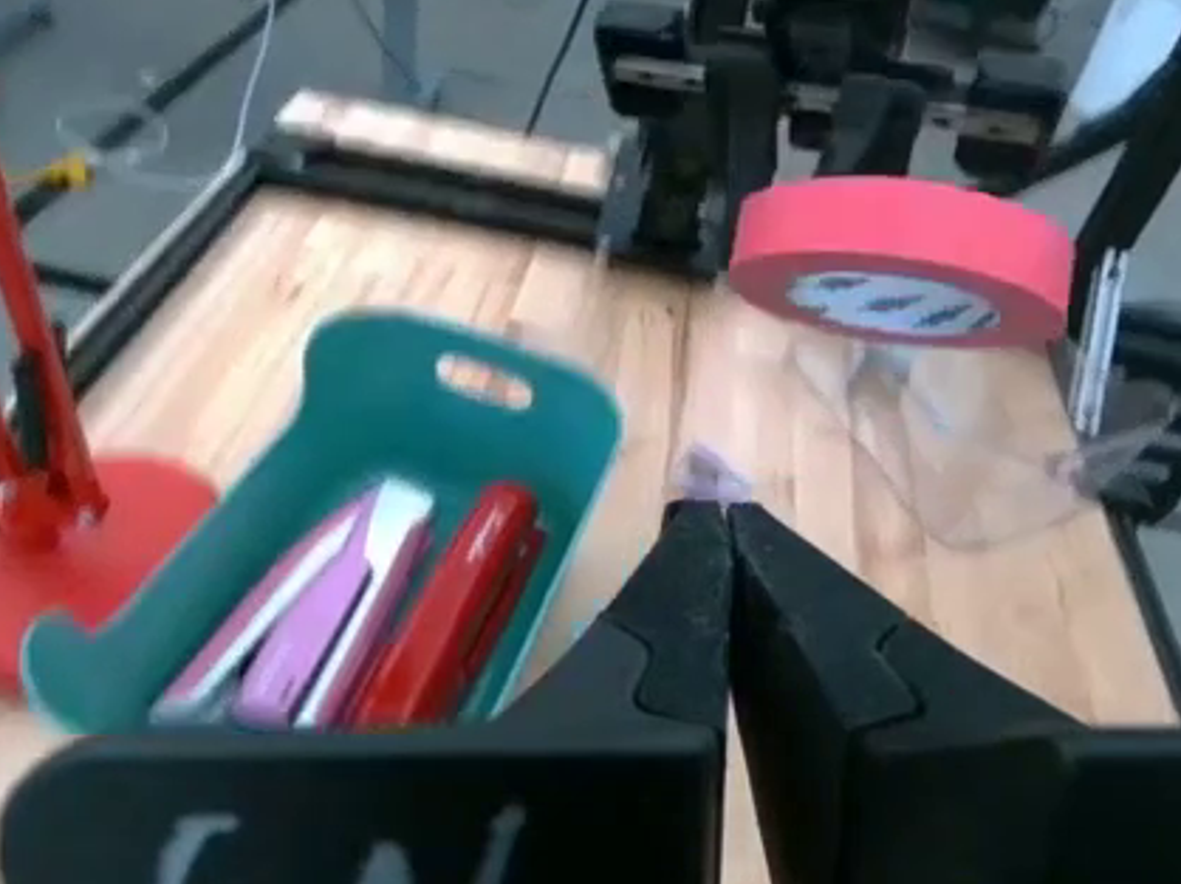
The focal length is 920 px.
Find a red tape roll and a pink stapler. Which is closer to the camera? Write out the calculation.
Red tape roll: pixel (885, 258), depth ≈ 28.3 cm
Pink stapler: pixel (252, 670), depth ≈ 44.3 cm
Comparison: 28.3 < 44.3
Closer: red tape roll
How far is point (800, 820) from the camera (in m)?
0.07
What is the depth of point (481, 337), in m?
0.53
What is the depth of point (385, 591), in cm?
48.4
